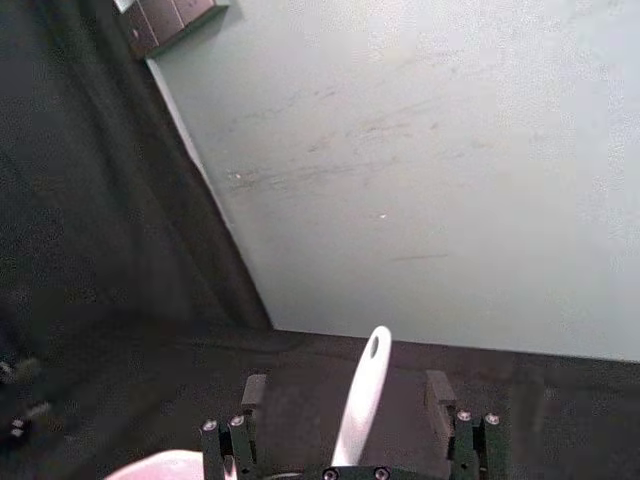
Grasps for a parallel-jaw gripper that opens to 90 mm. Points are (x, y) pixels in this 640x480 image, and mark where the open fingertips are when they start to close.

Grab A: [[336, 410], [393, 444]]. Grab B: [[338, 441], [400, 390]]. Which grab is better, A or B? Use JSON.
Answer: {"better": "A", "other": "too_narrow"}

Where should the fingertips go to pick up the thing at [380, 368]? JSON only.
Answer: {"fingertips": [[342, 401], [405, 431]]}

